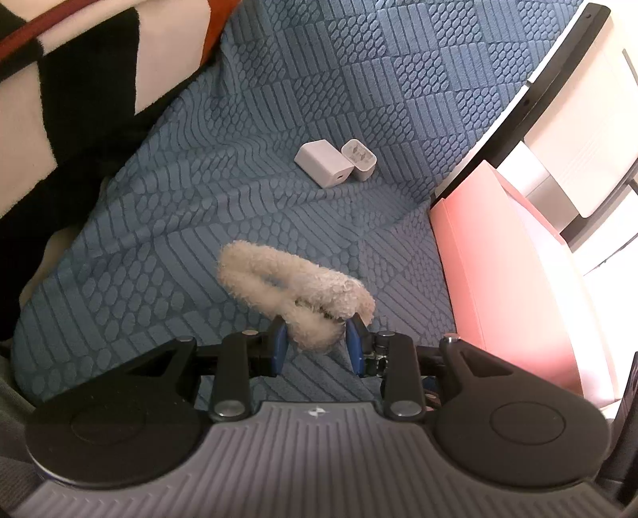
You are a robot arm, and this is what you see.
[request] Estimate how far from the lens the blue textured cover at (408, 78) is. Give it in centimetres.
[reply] 32.5cm.
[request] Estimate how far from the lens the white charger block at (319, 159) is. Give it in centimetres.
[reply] 34.3cm.
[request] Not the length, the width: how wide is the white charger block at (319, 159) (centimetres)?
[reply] 6.5cm.
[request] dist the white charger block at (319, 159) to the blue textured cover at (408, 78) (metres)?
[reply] 0.157m.
